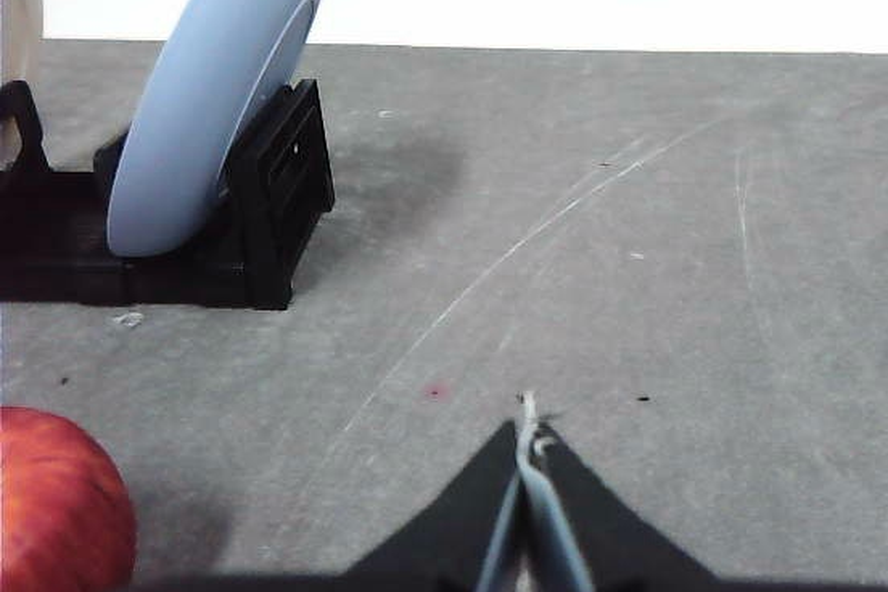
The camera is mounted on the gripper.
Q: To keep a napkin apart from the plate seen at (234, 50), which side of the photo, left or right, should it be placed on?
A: right
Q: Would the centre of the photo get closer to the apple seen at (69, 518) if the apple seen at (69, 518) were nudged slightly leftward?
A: no
